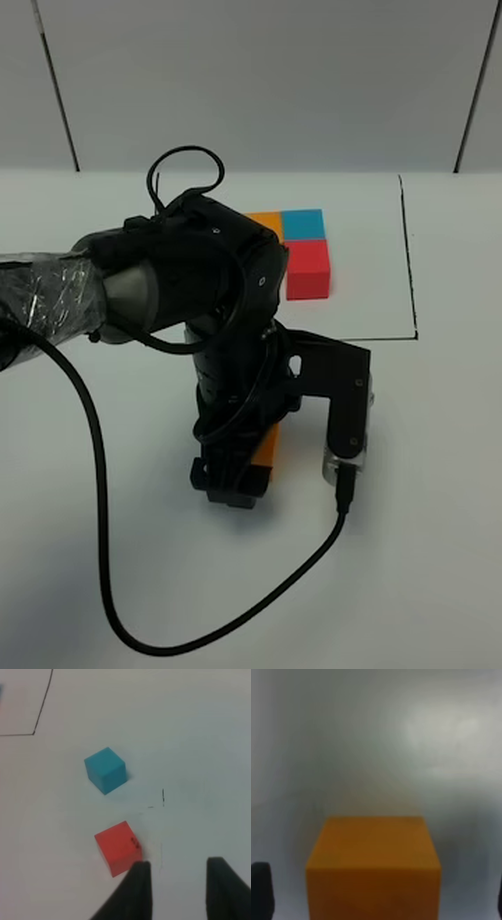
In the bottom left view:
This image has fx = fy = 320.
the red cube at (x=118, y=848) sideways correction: Left: 0.048 m.
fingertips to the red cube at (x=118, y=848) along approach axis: 0.204 m.
